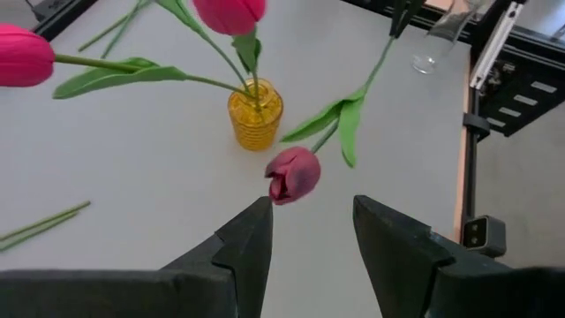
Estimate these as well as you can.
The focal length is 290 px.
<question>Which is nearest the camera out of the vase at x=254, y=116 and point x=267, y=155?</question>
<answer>the vase at x=254, y=116</answer>
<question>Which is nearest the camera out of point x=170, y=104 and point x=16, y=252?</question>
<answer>point x=16, y=252</answer>
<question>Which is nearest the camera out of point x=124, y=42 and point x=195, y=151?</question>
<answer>point x=195, y=151</answer>
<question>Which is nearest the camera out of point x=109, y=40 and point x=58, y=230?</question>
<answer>point x=58, y=230</answer>
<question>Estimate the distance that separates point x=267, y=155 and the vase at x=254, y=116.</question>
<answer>approx. 7.8cm</answer>
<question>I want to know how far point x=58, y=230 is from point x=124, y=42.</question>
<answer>approx. 32.7cm</answer>
